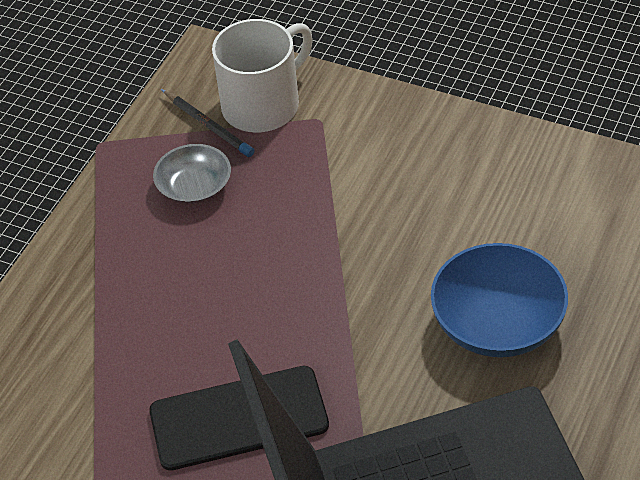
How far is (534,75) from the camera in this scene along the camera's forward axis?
2.554m

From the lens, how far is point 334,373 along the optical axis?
1390mm

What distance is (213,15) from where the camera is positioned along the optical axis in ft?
8.859

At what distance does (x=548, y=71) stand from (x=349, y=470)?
138.3 centimetres

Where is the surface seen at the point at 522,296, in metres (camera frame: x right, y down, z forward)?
(0.188, 0.052, 1.430)

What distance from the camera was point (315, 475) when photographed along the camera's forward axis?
4.101ft

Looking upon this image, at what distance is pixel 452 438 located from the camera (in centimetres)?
132.2

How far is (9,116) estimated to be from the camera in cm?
256.8

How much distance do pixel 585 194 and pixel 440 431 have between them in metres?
0.321

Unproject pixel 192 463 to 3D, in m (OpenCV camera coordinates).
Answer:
(-0.110, 0.193, 1.332)

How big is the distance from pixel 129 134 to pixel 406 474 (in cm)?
51.1

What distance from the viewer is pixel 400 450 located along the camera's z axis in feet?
4.324

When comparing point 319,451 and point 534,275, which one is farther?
point 534,275

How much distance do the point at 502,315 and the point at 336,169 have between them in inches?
9.76

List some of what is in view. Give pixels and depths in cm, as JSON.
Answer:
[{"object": "phone", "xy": [229, 418], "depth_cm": 135.6}, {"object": "bowl", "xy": [192, 173], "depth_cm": 155.5}]

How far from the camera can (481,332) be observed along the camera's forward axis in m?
1.408

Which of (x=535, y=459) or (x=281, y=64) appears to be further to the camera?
(x=281, y=64)

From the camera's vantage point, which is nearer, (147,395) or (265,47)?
(147,395)
